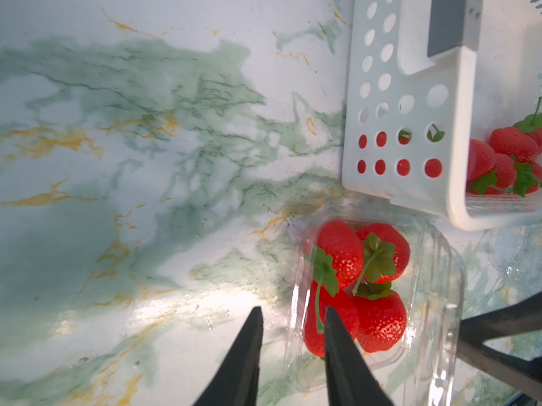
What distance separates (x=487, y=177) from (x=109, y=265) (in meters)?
0.28

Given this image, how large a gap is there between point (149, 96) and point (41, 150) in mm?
47

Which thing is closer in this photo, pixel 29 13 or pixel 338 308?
pixel 29 13

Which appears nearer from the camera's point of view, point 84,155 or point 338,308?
point 84,155

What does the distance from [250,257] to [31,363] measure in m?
0.10

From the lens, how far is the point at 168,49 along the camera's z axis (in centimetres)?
11.2

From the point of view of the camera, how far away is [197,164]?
0.409ft

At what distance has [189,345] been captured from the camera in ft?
0.45

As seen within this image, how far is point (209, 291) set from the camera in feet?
0.45

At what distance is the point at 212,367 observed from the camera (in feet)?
0.47

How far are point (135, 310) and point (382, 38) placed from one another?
0.629ft

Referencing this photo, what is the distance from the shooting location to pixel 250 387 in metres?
0.08

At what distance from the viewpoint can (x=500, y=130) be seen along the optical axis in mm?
223

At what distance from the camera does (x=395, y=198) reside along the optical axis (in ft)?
0.38

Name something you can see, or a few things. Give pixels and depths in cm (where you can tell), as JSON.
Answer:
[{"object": "clear container", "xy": [443, 278]}, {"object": "white basket", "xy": [407, 190], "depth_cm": 10.7}, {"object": "tabletop", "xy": [129, 176], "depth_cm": 11.4}]

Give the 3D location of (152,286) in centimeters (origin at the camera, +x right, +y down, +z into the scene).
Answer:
(-6.0, 4.0, 12.5)

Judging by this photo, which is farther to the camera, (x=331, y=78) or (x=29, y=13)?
(x=331, y=78)

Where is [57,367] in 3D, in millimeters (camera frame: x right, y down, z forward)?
(-96, 69, 114)
